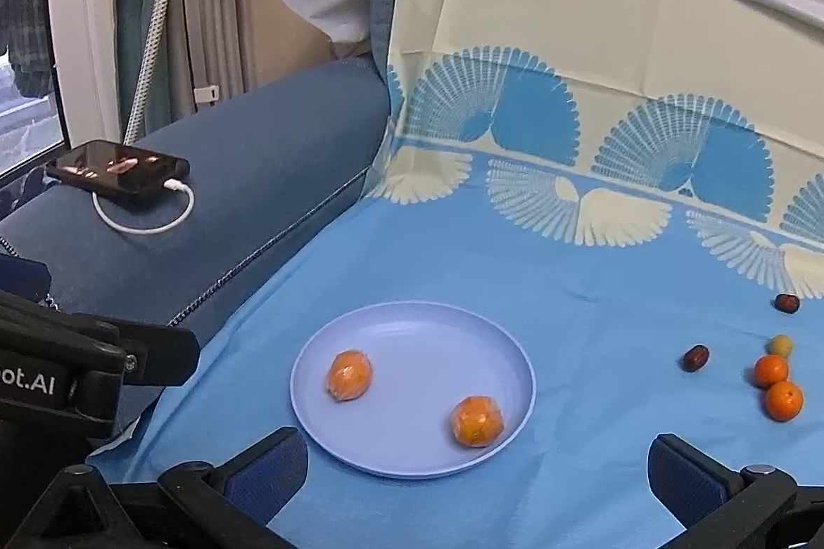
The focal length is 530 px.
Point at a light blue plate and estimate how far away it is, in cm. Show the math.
Pixel: (433, 356)
Endpoints: (290, 390), (535, 390)
Size in the image = 535 - 290 = 245 px
True size: about 19.8 cm
Depth = focal length * true size / size in the image = 530 * 19.8 / 245 = 42.8 cm
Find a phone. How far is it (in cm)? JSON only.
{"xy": [129, 175], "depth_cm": 38.0}
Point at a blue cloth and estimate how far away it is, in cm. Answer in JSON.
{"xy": [606, 320], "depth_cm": 53.7}
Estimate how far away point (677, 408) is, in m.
0.438
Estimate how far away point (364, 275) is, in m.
0.575
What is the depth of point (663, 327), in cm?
53.1
